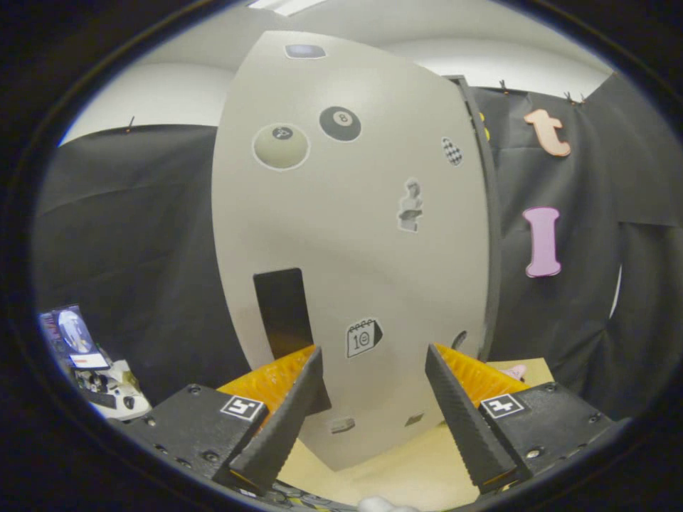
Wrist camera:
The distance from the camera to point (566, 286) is 643 mm.
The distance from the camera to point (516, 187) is 756 mm.
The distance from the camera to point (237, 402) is 69 mm.
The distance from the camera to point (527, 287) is 771 mm.
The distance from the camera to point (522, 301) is 788 mm.
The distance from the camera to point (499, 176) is 798 mm.
